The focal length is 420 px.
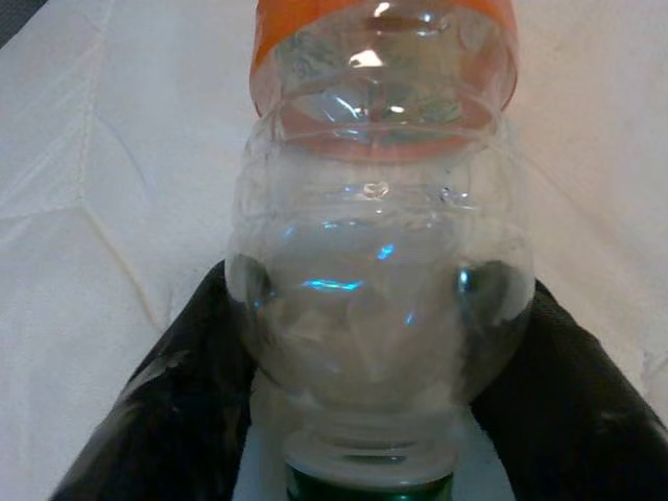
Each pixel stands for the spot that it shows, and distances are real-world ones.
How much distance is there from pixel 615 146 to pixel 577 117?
0.011 metres

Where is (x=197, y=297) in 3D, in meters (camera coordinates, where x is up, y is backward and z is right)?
(-0.010, -0.077, -0.025)

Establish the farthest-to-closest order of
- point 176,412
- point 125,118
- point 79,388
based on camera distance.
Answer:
point 125,118
point 79,388
point 176,412

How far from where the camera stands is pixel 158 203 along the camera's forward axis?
0.382 ft

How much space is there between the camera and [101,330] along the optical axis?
0.348 ft

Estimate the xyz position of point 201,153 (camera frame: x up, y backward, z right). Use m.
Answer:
(0.025, -0.116, -0.036)

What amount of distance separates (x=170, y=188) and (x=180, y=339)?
63mm

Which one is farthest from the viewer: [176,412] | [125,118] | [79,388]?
[125,118]

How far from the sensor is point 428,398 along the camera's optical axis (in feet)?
0.229

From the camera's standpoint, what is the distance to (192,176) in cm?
11.6

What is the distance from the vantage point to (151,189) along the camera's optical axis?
11.8 cm

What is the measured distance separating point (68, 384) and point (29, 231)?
0.044 m

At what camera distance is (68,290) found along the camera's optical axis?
110 millimetres

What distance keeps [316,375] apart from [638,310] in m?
0.071

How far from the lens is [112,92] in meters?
0.130

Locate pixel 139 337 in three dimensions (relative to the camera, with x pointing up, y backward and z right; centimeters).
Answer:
(-2.3, -10.3, -4.7)

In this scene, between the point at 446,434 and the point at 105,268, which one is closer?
the point at 446,434

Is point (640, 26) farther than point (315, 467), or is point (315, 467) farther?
point (640, 26)

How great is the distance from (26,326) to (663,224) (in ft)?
0.507

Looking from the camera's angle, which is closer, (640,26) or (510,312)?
(510,312)

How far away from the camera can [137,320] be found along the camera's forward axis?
0.105 meters

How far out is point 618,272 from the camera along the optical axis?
93 millimetres
